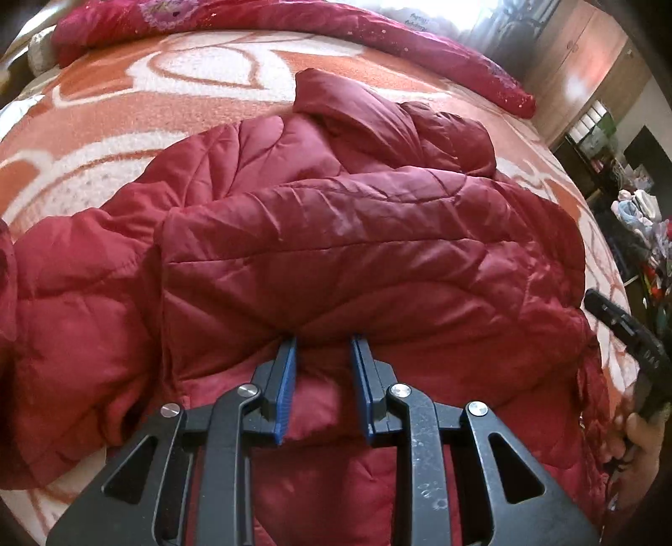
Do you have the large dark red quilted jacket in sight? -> yes
